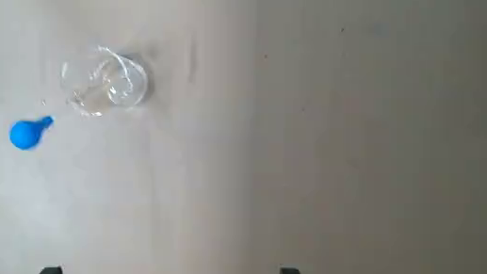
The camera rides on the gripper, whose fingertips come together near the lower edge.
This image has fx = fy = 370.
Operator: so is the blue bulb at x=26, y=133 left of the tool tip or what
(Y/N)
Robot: Y
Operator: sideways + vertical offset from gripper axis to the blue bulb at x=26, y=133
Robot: left: 7.0 inches, up: 1.5 inches
